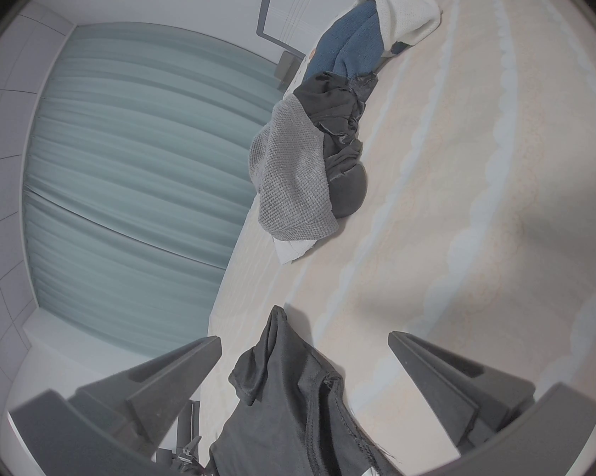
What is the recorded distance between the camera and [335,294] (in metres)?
0.165

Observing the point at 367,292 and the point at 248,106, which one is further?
the point at 248,106

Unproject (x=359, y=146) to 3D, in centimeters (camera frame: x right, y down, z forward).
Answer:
(7.8, -11.6, 21.2)

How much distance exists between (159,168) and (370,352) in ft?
5.217

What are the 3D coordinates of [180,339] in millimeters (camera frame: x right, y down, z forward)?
(-1342, 1135, 1678)

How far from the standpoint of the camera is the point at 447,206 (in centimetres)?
9.7

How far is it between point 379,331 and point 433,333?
0.125 ft

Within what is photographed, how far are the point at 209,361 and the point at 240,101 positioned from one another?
1.561 m

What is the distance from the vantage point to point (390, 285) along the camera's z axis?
11.8 centimetres

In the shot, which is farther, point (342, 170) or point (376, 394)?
point (342, 170)

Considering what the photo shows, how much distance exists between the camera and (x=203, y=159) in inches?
47.43

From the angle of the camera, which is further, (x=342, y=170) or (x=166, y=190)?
(x=166, y=190)

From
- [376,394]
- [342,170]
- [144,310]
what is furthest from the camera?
[144,310]

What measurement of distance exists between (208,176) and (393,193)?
1406mm

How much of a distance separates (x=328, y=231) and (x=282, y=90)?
1544 millimetres

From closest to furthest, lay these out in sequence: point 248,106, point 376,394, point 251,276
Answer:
point 376,394 → point 251,276 → point 248,106

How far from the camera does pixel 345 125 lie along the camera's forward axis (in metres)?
0.228

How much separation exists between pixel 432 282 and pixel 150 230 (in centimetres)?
171.6

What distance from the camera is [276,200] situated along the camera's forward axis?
183mm

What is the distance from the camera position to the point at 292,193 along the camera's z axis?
177mm

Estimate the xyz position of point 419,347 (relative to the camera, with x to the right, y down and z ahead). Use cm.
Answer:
(5.3, 4.7, 6.3)

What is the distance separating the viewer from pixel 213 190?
4.276 feet

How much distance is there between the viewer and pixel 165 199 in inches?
47.58
